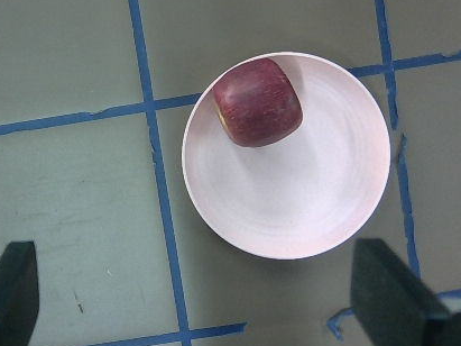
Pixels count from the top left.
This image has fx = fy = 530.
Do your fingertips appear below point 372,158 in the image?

Yes.

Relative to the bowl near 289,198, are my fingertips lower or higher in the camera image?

The fingertips are lower in the camera image.

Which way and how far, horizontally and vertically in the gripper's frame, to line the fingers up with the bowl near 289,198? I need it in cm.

Move the gripper 11.3 cm to the right and 10.6 cm down.

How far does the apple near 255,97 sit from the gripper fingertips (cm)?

29.9 cm from the fingertips.

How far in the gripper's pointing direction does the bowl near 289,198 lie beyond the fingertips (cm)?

About 34.8 cm along the axis.

